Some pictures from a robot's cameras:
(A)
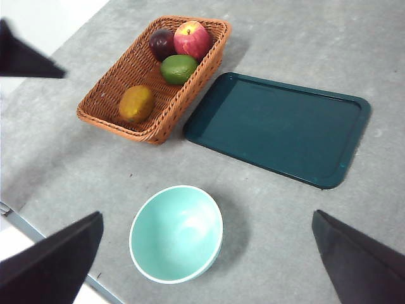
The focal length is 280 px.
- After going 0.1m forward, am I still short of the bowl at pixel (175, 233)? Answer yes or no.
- yes
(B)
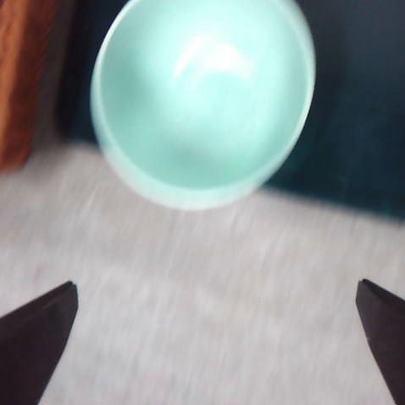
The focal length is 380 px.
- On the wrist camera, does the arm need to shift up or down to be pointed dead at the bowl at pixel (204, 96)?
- up
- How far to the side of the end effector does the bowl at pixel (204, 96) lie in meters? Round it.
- 0.01m to the left
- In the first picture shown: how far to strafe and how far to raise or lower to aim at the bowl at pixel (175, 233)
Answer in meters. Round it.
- 0.04m to the left and 0.18m down
